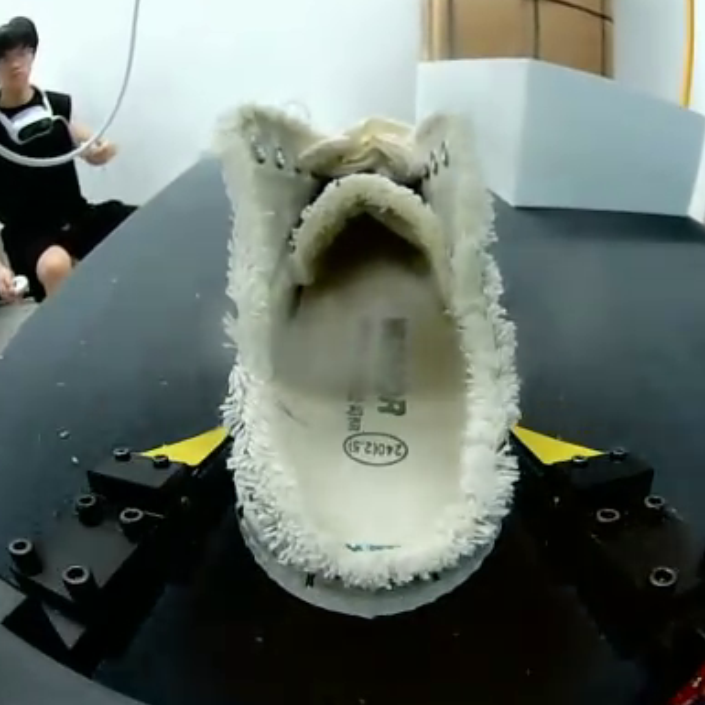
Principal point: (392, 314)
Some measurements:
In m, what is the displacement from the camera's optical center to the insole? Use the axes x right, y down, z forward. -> (-0.002, 0.024, 0.126)
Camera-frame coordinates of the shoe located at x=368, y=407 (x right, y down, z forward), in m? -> (-0.002, 0.033, 0.113)
